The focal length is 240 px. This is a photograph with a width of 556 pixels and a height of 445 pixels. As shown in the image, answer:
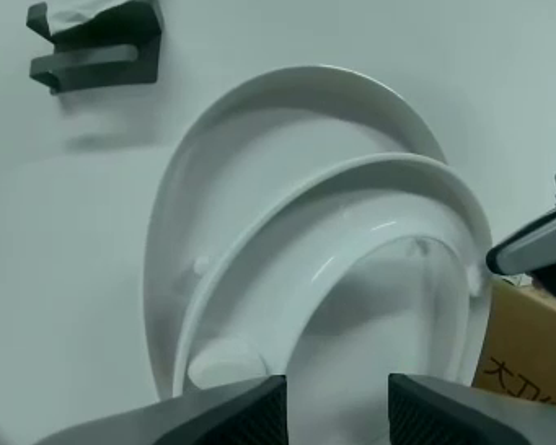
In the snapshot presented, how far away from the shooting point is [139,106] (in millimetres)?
350

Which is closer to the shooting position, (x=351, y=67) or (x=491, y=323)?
(x=351, y=67)

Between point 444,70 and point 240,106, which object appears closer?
point 240,106

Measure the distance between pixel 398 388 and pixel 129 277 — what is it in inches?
17.44

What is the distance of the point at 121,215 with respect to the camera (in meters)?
0.378

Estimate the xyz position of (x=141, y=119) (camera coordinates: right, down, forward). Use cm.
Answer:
(-20.7, -15.4, 35.5)

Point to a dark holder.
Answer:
(95,36)

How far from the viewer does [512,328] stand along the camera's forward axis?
404 mm

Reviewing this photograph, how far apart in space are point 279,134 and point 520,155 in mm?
886

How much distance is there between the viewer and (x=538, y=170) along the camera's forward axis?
2.050ft

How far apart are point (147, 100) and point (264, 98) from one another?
25.0 cm

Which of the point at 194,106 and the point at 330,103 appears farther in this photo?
the point at 194,106

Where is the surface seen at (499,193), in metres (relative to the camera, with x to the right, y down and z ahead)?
(0.688, -0.120, 0.584)

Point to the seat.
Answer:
[390,207]

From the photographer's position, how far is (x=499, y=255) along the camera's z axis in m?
0.158

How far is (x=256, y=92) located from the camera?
0.624 feet

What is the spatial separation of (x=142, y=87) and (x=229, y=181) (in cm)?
27.0

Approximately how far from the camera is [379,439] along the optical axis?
26.8cm

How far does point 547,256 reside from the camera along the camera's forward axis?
0.121 m
